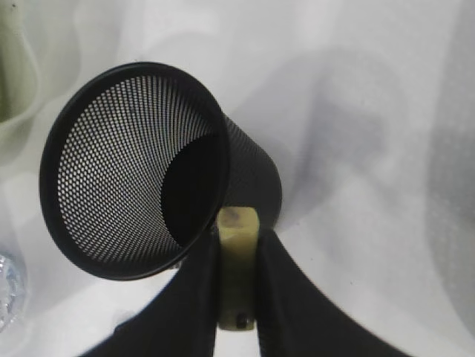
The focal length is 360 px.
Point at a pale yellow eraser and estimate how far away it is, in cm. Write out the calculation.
Pixel: (237, 276)
Opposite edges: (238, 207), (238, 331)
Size in pixels = 331 - 207 = 124 px
True size ≈ 3.6 cm
Distance from the camera = focal length * true size / size in pixels = 360 * 3.6 / 124 = 10.5 cm
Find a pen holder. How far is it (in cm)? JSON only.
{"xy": [141, 168], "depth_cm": 20.0}
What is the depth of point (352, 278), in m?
0.215
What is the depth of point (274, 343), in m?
0.073
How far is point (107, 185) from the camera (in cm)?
17.2
